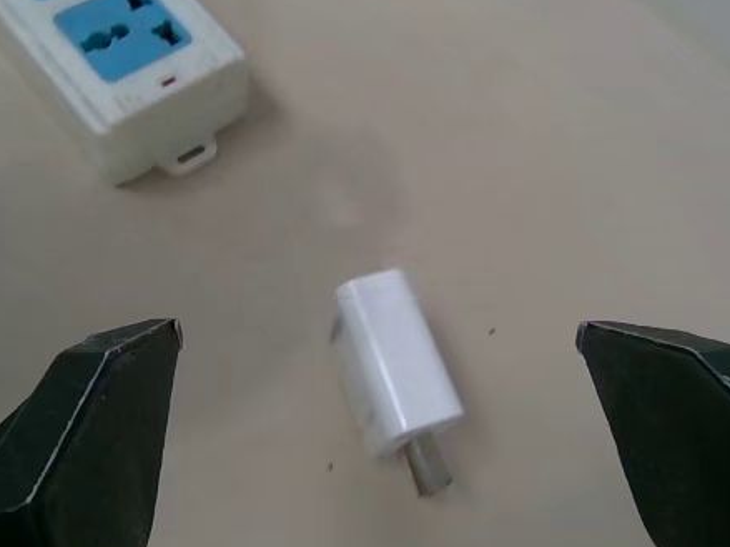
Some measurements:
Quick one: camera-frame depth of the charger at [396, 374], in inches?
around 6.9 inches
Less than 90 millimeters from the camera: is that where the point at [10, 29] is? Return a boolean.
false
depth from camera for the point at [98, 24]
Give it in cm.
around 20.2 centimeters
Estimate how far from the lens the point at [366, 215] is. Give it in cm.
around 22.8 centimeters
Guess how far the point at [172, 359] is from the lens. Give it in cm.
around 10.0 centimeters
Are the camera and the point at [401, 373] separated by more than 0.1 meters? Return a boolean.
true
